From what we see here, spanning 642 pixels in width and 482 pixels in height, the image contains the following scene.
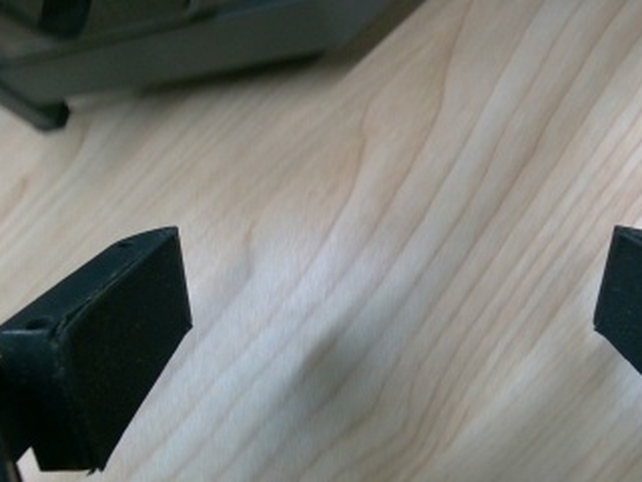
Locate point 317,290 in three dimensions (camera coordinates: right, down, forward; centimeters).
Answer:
(-0.1, 1.5, 12.9)

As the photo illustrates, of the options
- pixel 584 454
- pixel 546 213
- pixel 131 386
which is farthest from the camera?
pixel 546 213

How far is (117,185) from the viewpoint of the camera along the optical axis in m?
0.169

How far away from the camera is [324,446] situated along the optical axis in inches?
4.48

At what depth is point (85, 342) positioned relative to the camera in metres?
0.060

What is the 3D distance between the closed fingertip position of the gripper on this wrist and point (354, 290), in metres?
0.022

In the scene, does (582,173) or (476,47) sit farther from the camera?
(476,47)

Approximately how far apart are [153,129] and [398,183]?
100mm

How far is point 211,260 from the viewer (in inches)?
5.69

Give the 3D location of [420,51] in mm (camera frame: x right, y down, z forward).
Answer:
(35, -66, 148)

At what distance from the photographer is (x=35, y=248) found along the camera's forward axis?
170 millimetres

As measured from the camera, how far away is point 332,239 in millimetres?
134

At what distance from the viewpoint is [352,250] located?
131 millimetres

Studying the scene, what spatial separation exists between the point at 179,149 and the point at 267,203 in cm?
4.6

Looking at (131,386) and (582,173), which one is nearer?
(131,386)

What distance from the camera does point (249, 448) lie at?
12.0 centimetres

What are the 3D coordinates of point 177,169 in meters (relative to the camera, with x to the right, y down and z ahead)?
(-0.052, -0.026, 0.163)

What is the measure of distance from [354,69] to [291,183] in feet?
0.158

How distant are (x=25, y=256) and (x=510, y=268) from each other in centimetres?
17.1

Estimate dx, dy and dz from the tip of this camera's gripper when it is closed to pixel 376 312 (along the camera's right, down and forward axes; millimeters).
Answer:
(-3, 18, 11)

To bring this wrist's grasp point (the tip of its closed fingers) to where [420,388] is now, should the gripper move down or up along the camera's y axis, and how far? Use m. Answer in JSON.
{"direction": "down", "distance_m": 0.036}

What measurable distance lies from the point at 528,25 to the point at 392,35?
0.046m

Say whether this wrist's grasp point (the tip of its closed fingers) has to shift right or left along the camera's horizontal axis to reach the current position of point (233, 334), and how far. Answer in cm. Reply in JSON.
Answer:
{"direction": "left", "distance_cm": 4.5}

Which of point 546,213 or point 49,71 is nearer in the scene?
point 546,213

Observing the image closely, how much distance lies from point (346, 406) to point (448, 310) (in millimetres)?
38

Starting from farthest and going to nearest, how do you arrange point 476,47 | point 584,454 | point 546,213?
point 476,47 → point 546,213 → point 584,454

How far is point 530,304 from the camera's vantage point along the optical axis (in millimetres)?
110
